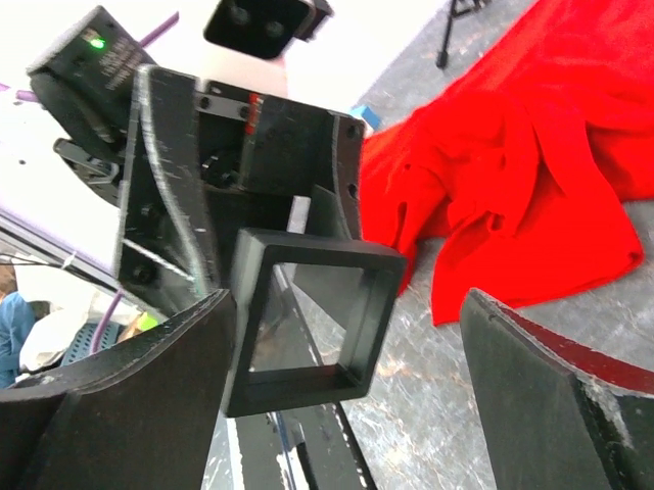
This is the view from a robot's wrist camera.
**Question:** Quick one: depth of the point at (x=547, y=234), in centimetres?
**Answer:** about 31.2 cm

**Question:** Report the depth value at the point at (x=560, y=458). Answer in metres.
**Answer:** about 0.075 m

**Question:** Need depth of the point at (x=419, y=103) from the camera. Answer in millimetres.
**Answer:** about 590 mm

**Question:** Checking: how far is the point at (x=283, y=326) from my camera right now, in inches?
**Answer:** about 20.2 in

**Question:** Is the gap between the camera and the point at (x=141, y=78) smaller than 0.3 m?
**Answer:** yes

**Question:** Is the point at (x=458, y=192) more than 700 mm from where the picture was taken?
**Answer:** no

